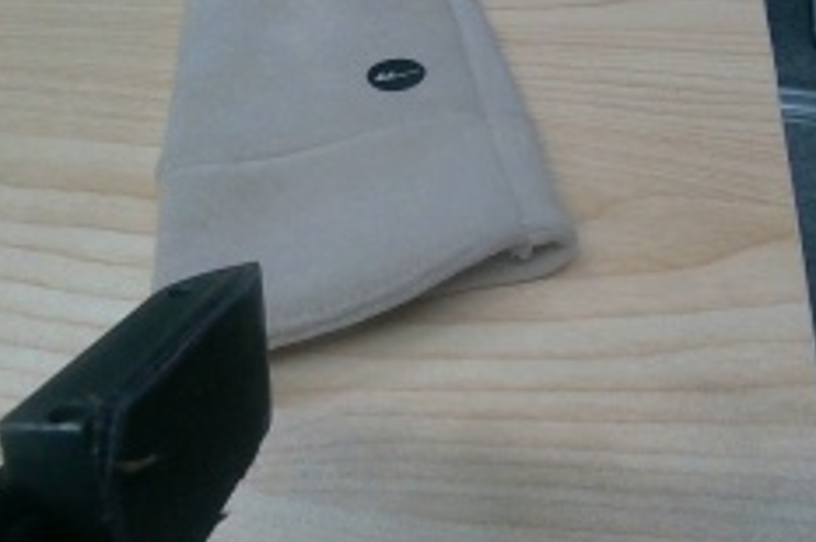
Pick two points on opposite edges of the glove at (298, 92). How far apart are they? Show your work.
True size ≈ 9.0 cm
Opposite edges: (168, 128), (496, 40)
Apparent size = √((496 − 168)² + (128 − 40)²) = 340 px
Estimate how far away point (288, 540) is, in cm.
12.4
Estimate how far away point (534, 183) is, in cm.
17.2
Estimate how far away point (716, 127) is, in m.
0.198
